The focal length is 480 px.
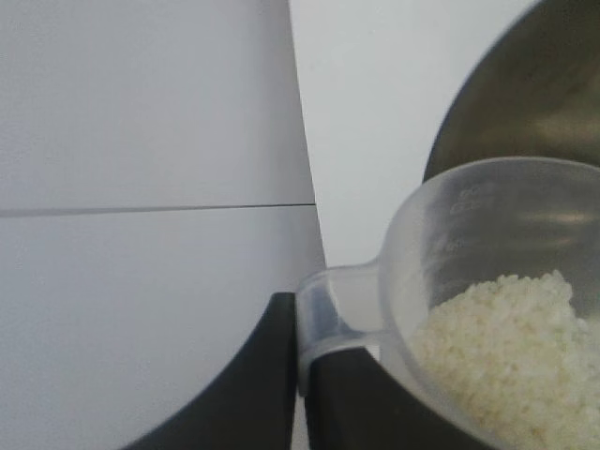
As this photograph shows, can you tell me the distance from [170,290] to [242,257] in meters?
0.086

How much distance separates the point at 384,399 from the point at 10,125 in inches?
18.35

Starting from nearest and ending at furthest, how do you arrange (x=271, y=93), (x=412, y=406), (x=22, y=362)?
(x=412, y=406), (x=22, y=362), (x=271, y=93)

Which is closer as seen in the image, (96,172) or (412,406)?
(412,406)

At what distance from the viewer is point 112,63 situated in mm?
484

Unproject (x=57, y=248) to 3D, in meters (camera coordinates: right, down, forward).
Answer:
(-0.226, 0.033, 0.443)

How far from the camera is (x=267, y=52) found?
0.556 metres

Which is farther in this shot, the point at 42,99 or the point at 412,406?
the point at 42,99

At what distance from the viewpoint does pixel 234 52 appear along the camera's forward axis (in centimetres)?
55.1

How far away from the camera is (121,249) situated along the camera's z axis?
0.471m

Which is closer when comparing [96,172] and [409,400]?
[409,400]

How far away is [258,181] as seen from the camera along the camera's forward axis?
0.556 metres

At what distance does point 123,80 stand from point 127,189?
4.33 inches

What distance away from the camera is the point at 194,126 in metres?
0.520

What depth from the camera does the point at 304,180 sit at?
590 mm

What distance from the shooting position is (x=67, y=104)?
46.0 cm

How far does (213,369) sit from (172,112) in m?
0.267

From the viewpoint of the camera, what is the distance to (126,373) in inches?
17.40

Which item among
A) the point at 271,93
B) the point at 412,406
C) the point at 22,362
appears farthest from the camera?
the point at 271,93

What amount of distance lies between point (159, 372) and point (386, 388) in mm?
425

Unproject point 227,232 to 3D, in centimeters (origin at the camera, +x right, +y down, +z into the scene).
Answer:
(-8.6, 2.2, 53.0)

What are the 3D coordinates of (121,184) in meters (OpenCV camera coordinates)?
(-0.182, -0.028, 0.481)

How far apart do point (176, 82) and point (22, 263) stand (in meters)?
0.231
